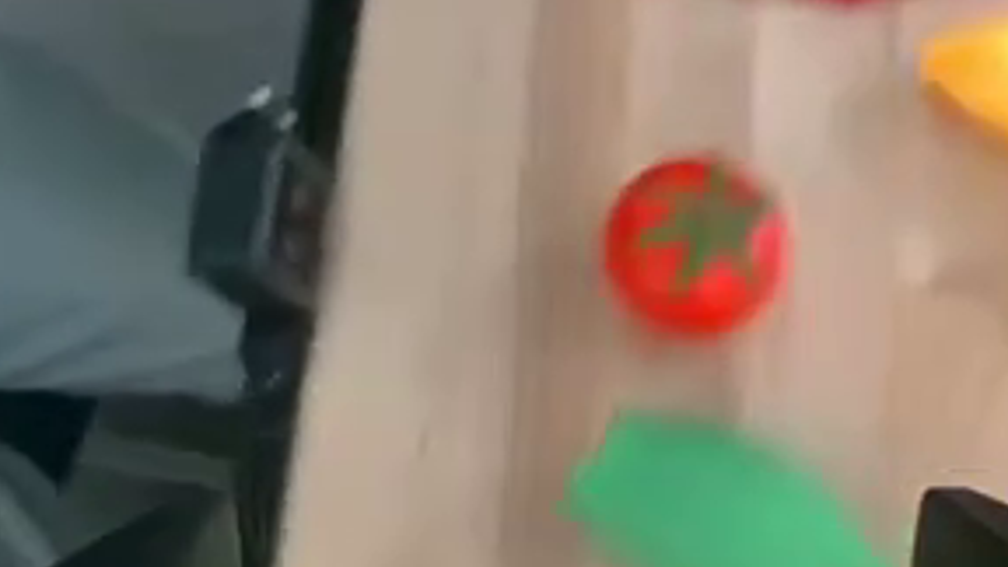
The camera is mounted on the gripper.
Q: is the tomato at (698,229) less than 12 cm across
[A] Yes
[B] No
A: [A] Yes
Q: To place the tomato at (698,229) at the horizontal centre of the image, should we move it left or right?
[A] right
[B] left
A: [B] left
